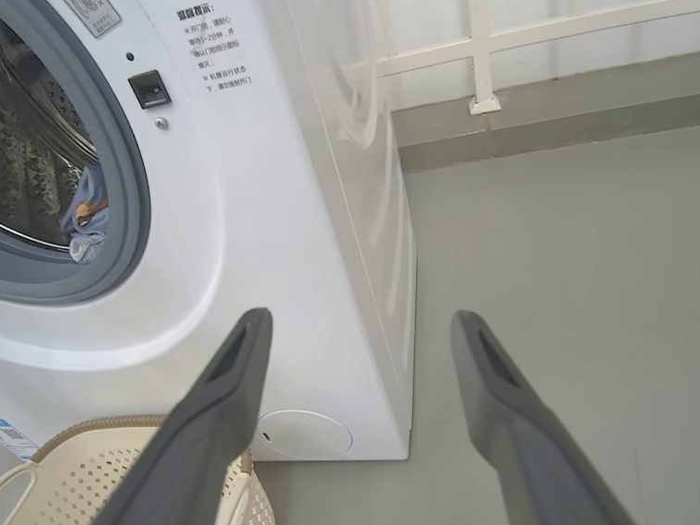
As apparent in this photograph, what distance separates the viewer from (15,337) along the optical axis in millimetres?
460

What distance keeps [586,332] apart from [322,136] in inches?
17.55

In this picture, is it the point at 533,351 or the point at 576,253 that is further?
the point at 576,253

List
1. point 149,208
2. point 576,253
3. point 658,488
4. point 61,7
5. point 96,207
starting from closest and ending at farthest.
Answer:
1. point 61,7
2. point 149,208
3. point 658,488
4. point 96,207
5. point 576,253

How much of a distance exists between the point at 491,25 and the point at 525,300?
0.633 m

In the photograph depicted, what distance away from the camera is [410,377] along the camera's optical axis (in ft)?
1.786

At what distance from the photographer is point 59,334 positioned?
0.450 metres

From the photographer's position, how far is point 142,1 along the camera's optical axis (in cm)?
23.0

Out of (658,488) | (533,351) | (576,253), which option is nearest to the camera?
(658,488)

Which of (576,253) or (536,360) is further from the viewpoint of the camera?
(576,253)

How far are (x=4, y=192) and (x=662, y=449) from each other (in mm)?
767

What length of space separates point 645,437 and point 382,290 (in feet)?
0.987

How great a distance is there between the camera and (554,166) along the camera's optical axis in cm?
87.7

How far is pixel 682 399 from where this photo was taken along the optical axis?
1.520ft

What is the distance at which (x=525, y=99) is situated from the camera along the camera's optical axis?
0.999m

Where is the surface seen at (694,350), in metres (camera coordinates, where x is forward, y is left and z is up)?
(0.503, -0.392, -0.100)

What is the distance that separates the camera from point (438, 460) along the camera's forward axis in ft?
1.594

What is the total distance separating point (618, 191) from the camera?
0.768 meters

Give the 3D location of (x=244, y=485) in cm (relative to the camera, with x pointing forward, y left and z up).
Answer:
(39.2, 9.1, -19.3)

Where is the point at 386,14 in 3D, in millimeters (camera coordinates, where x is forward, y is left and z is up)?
(917, -79, 521)

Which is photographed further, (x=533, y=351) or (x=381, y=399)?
(x=533, y=351)

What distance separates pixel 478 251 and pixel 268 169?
1.728 feet

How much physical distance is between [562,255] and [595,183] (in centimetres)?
21.5
